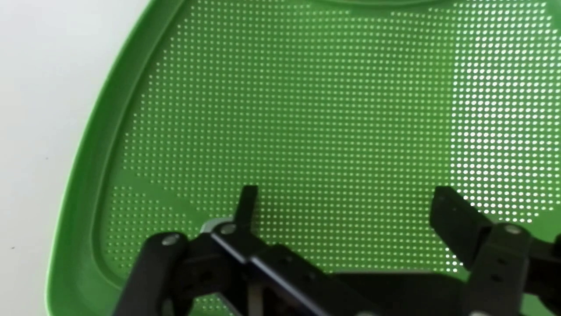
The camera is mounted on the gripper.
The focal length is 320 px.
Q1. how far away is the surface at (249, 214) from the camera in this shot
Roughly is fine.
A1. 13 centimetres

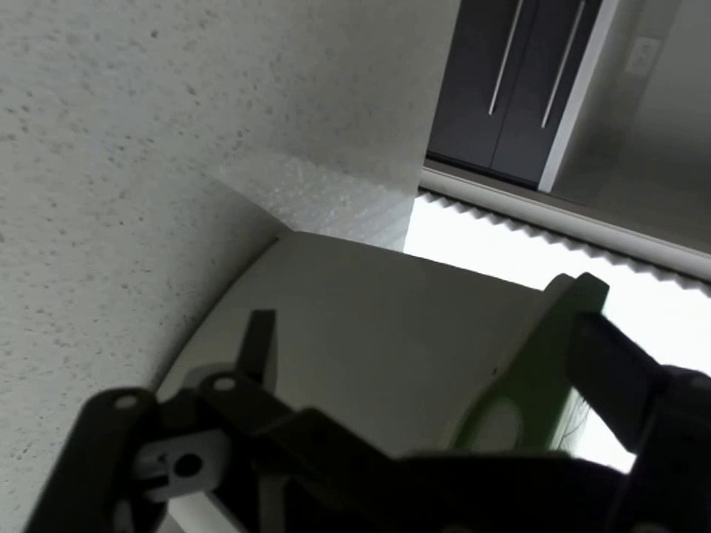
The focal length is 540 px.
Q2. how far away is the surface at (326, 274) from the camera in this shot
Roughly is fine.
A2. 35 centimetres

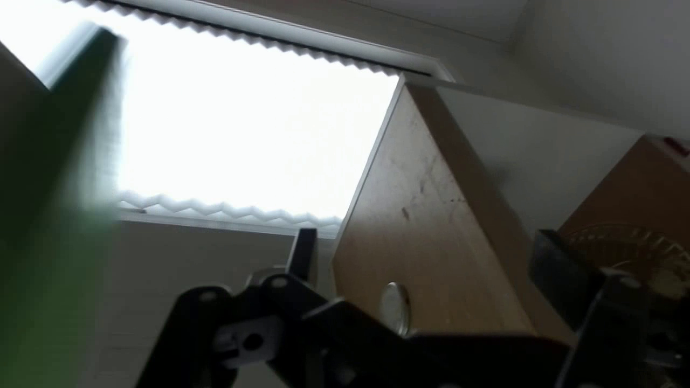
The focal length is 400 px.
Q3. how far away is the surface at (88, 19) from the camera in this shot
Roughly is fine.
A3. 112 centimetres

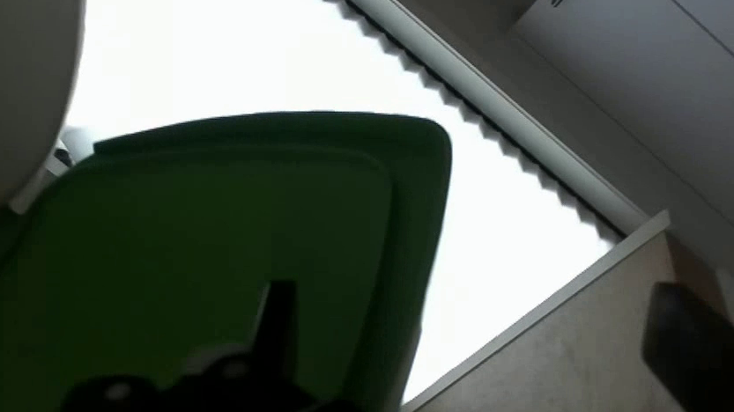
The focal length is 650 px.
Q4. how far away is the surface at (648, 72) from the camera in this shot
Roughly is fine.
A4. 140 centimetres

